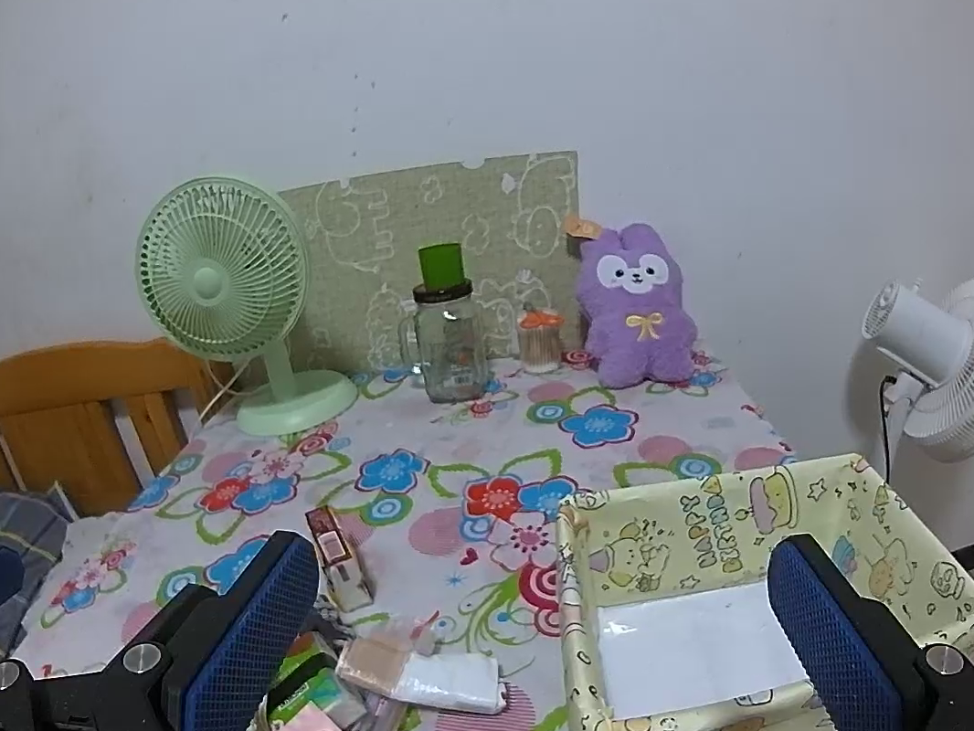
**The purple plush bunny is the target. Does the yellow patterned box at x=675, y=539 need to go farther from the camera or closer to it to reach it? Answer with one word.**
farther

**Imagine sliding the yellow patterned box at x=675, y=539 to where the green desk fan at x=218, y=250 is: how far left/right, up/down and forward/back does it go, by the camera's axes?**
left by 41.4 centimetres, up by 22.8 centimetres and forward by 19.1 centimetres

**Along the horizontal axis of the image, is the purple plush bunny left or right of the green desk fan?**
right

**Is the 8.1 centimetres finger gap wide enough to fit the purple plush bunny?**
no

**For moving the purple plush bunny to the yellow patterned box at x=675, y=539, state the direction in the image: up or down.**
down

